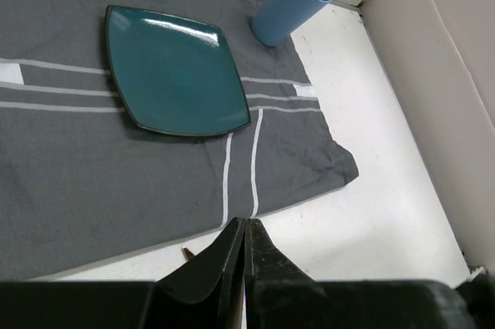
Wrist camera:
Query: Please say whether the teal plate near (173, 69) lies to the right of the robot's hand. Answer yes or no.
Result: No
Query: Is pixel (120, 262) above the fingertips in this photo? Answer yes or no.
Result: No
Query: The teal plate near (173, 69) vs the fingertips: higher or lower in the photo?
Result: Higher
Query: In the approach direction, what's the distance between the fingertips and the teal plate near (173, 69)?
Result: Around 31.5 cm
